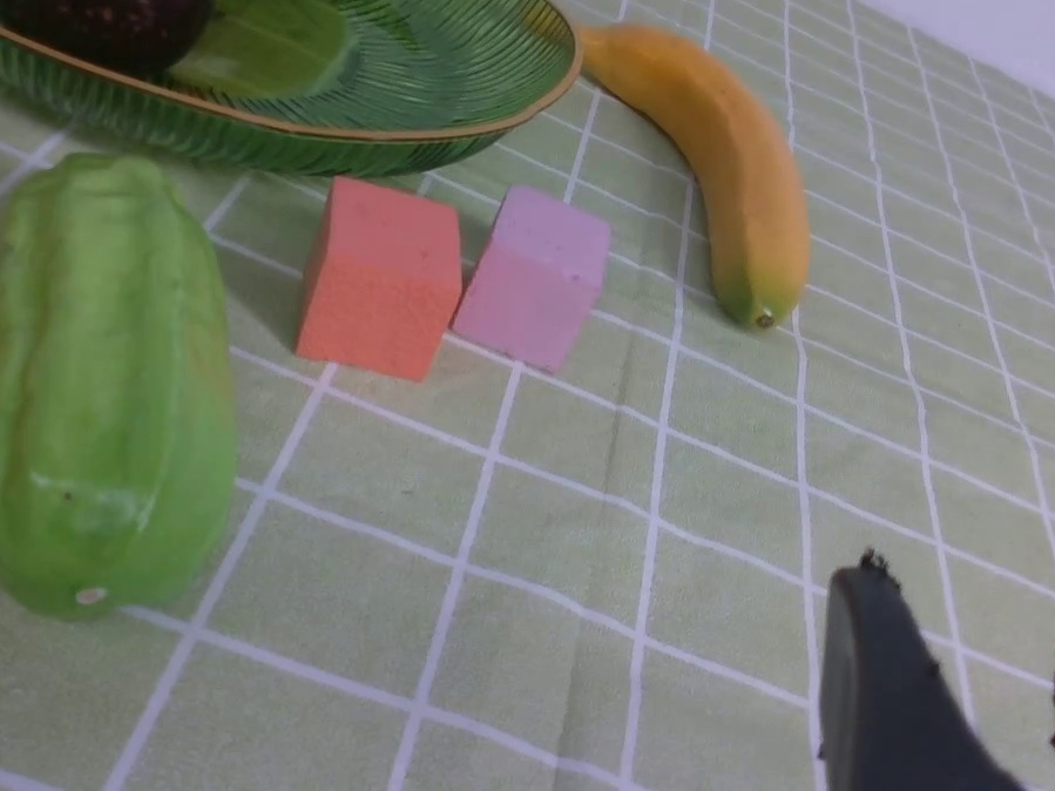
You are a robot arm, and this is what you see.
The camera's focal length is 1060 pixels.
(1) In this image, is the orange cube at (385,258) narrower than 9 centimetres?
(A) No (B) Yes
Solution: B
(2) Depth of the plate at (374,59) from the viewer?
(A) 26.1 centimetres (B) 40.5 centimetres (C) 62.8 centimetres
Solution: B
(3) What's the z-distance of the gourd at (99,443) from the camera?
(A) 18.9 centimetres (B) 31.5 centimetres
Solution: A
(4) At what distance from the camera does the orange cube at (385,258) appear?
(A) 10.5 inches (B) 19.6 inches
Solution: A
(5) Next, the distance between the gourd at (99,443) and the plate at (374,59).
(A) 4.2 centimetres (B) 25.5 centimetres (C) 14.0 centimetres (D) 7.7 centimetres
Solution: B
